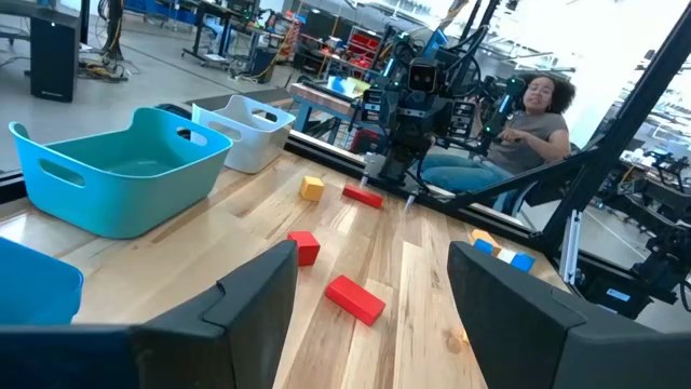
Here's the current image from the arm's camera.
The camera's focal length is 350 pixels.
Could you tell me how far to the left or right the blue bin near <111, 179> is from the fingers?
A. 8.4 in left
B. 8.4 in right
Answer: A
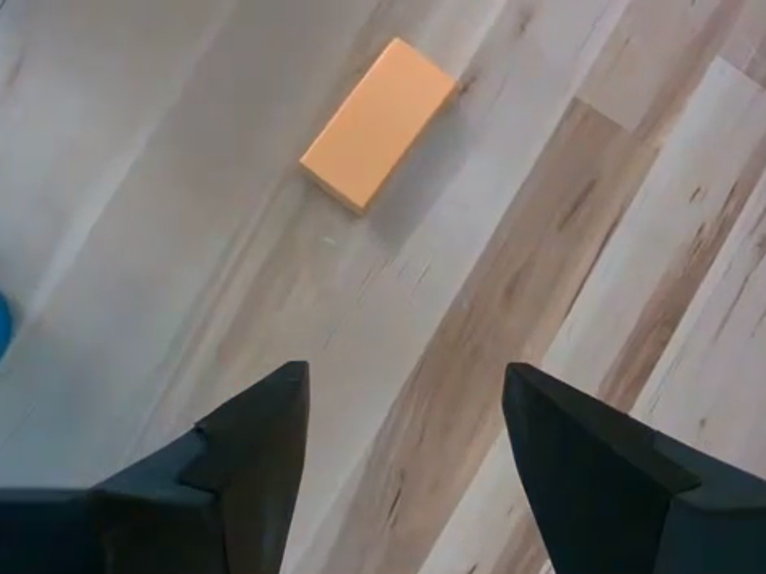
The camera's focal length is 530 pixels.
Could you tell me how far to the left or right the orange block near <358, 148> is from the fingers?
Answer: 0.5 in left.
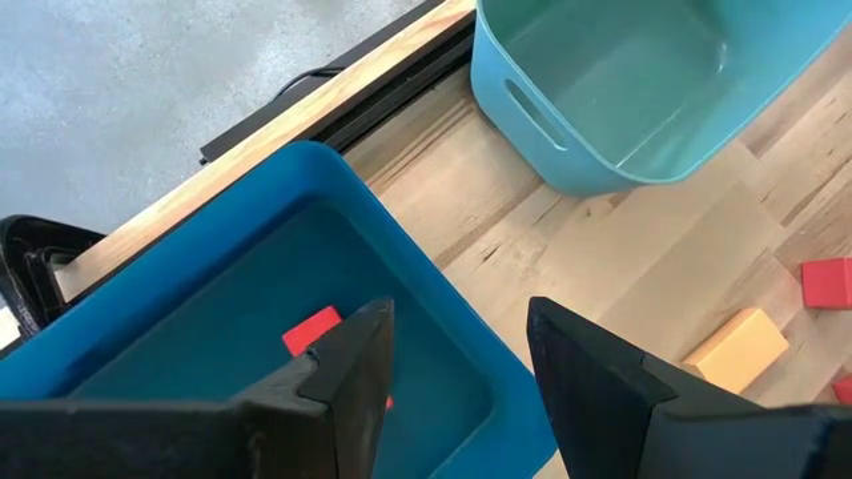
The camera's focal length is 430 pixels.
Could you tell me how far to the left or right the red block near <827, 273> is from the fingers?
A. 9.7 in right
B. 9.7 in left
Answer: A
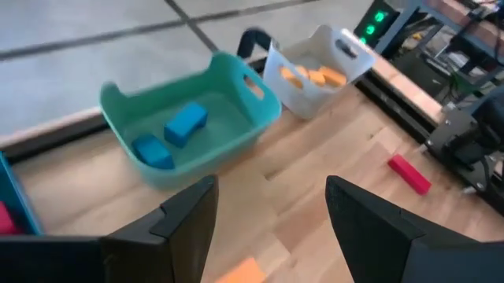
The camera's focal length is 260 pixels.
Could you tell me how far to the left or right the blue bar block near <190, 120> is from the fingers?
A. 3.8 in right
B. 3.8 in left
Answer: B
